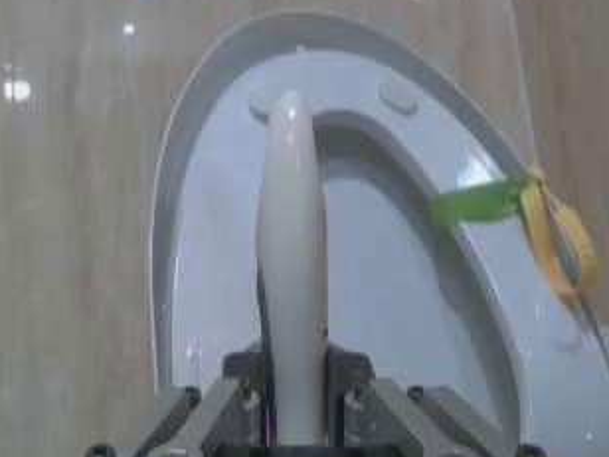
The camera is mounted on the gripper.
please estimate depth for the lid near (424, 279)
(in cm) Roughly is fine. 62
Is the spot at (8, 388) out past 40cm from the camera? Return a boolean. true
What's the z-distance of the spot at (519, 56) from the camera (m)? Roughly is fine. 1.05
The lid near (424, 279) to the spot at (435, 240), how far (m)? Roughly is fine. 0.03
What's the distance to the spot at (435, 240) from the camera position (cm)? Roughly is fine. 62
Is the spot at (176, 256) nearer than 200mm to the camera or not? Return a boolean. false
